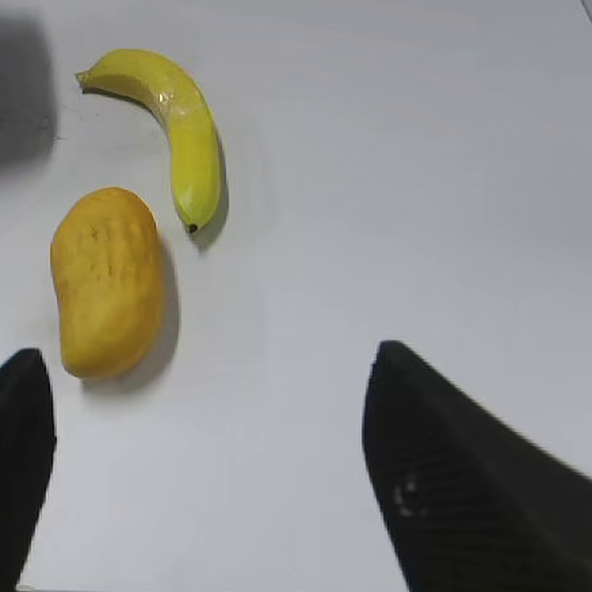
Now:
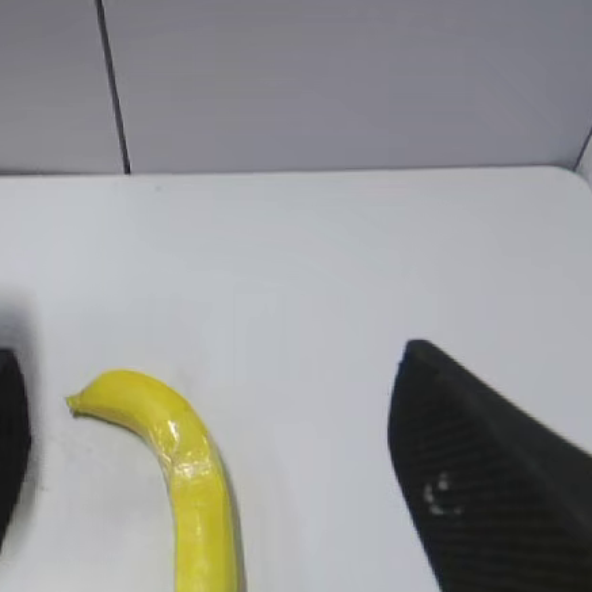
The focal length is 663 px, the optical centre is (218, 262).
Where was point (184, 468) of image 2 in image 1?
[179, 108]
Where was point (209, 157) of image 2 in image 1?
out of view
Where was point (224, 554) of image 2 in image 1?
[210, 159]
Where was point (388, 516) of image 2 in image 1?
[346, 161]
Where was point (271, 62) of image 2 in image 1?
out of view
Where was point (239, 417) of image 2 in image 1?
[225, 98]
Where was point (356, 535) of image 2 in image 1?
[319, 172]
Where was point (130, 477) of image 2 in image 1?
[132, 133]
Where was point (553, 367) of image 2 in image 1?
[496, 70]
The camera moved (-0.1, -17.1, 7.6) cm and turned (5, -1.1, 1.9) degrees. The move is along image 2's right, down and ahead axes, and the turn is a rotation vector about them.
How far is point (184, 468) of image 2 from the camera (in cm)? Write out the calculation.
In image 1: (179, 108)
Lens distortion: small
Without the rotation = (179, 108) rotated by (-5, 1.1, -1.9) degrees = (188, 169)
Shift in y = 169 − 468 = -299 px
Pixels from centre = 169 − 262 = -93 px
Depth = (focal length × move down − pixels from centre × move ahead) / shift = (663 × (-17.1) − (-93) × 7.6) / (-299) = (-11337.3 − (-706.8)) / (-299) = -10630.5 / (-299) = 35.6 cm
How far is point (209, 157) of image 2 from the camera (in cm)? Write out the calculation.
In image 1: out of view, so can't triangulate
Depth by eye ≈ 55.4 cm
